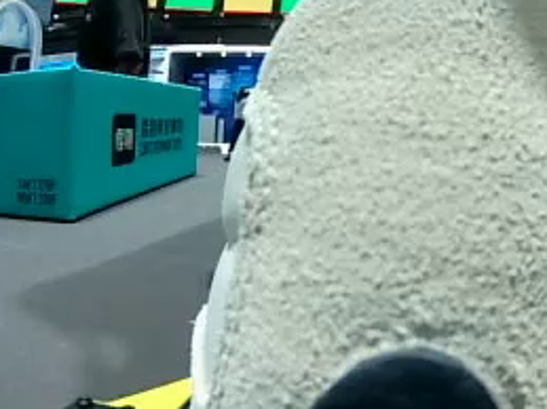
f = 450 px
point (161,188) depth (from camera): 602 mm
more remote of point (20,165) and point (324,277): point (20,165)
which farther point (419,89) or point (70,89): point (70,89)
distance camera to point (220,374): 60 mm
est. distance point (20,165) to point (112,294): 240 mm
